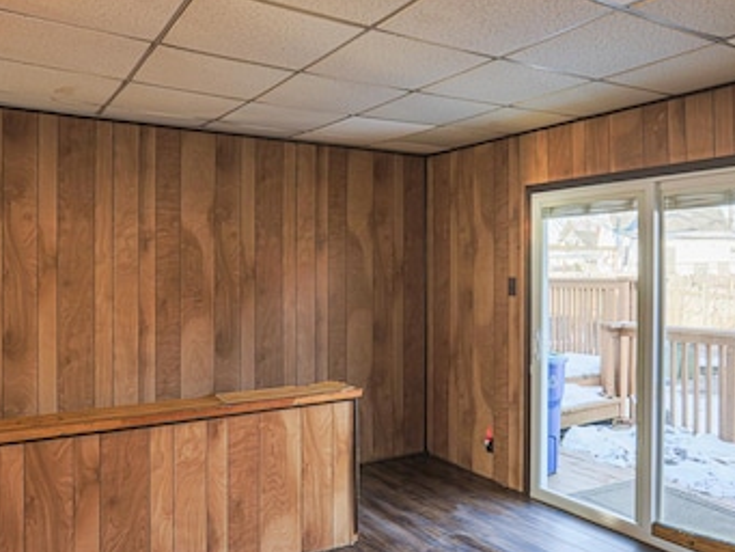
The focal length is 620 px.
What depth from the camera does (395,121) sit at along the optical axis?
4282 millimetres

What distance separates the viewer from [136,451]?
10.6 ft

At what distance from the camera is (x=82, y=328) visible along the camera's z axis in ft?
14.0

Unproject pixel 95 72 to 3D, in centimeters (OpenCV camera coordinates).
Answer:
(-137, -103, 328)

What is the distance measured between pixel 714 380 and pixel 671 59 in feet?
5.91

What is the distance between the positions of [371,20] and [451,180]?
290cm

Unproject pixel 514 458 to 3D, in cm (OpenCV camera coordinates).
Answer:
(112, 138, 465)

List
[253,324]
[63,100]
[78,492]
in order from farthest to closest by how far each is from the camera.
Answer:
[253,324] → [63,100] → [78,492]

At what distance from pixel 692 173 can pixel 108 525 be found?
362cm

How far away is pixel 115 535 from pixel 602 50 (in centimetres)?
330

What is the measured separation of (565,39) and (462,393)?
3252mm

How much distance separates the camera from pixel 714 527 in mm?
3440

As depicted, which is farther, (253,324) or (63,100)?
(253,324)

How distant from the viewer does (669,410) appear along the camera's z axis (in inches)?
143

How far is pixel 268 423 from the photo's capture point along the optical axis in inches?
142

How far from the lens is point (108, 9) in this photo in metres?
2.47

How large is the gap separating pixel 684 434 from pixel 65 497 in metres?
3.37

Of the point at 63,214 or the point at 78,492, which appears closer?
the point at 78,492

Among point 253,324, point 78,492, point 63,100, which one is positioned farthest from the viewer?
point 253,324

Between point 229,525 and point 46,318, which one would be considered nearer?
point 229,525

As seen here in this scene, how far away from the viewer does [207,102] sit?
386cm

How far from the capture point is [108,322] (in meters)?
4.35

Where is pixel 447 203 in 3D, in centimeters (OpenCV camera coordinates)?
(70, -62, 536)
